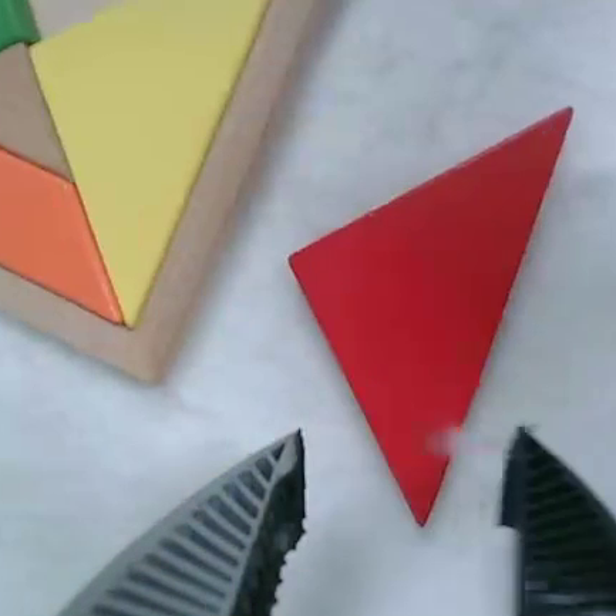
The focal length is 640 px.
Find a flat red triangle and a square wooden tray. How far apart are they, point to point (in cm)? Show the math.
Flat red triangle: at (436, 285), depth: about 14.6 cm
Square wooden tray: at (204, 212), depth: about 15.6 cm
Difference across the image: about 5.8 cm
Depth difference = 15.6 - 14.6 = 1.0 cm
Distance = sqrt(difference across the image^2 + depth difference^2) = sqrt(5.8^2 + 1.0^2) = 5.9 cm
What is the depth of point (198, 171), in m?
0.154
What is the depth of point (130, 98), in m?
0.153
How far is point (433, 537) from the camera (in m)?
0.152
